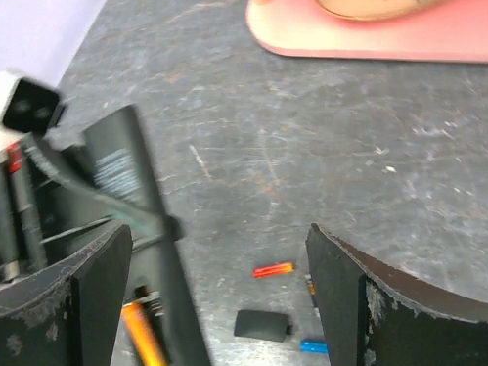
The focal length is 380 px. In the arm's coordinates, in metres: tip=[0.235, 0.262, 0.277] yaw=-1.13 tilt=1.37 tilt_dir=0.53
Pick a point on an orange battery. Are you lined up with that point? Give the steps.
Orange battery: at (134, 315)
Where the gripper would land if lowered vertically: (329, 322)
Gap right in the image ≈ -0.080 m
Gap up in the image ≈ -0.017 m
Image right, in the arm's axes = (cos(yaw), sin(yaw)) = (cos(-1.13), sin(-1.13)) = (0.427, -0.904)
Image up, in the arm's axes = (-sin(yaw), cos(yaw)) = (0.904, 0.427)
Move = gap right × image right + gap up × image up = -0.080 × (0.427, -0.904) + (-0.017) × (0.904, 0.427) = (-0.050, 0.065) m
Target = tip + move = (0.235, 0.262) + (-0.050, 0.065) = (0.185, 0.327) m
Length of the move = √((-0.050)² + 0.065²) = 0.082 m
Lined up (within 0.02 m)? 0.082 ≥ 0.02, so no
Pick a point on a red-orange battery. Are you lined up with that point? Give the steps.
Red-orange battery: at (282, 268)
Where the gripper would land if lowered vertically: (329, 322)
Gap right in the image ≈ -0.041 m
Gap up in the image ≈ 0.055 m
Image right, in the arm's axes = (cos(yaw), sin(yaw)) = (cos(-1.13), sin(-1.13)) = (0.427, -0.904)
Image up, in the arm's axes = (-sin(yaw), cos(yaw)) = (0.904, 0.427)
Move = gap right × image right + gap up × image up = -0.041 × (0.427, -0.904) + 0.055 × (0.904, 0.427) = (0.032, 0.061) m
Target = tip + move = (0.235, 0.262) + (0.032, 0.061) = (0.267, 0.323) m
Length of the move = √(0.032² + 0.061²) = 0.069 m
Lined up (within 0.02 m)? 0.069 ≥ 0.02, so no
